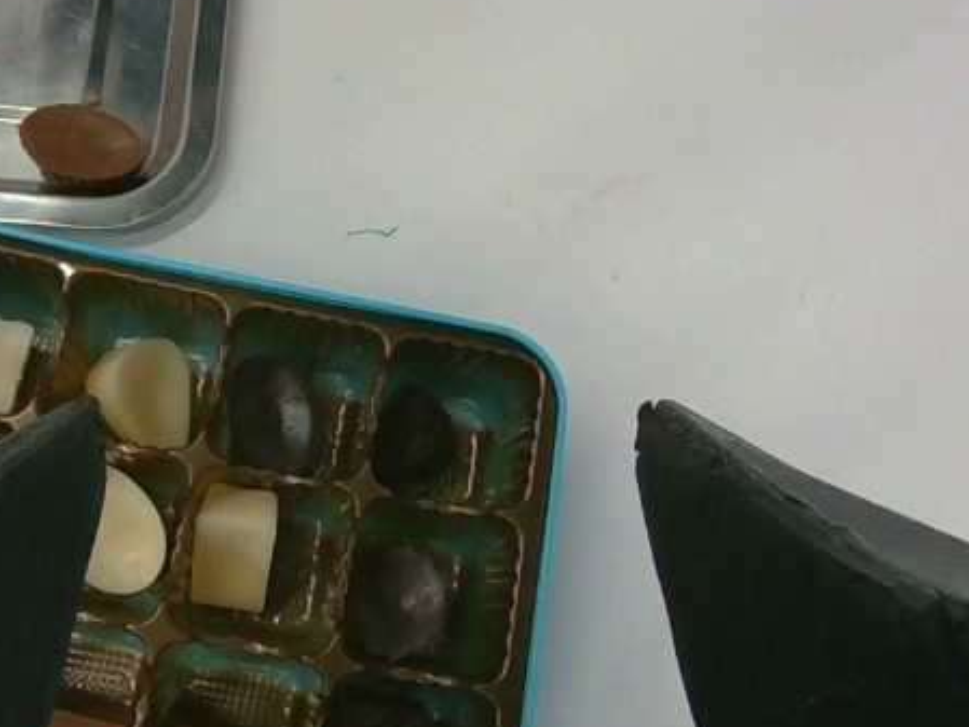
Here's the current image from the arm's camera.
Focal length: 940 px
**Question:** If a marble started at the round brown disc and rolled straight toward the right edge of the photo, would it cross the photo's centre line?
**Answer:** yes

**Question:** Which way does the round brown disc travel if it's shoved outward, away from the photo's middle, left or right?
**Answer:** left

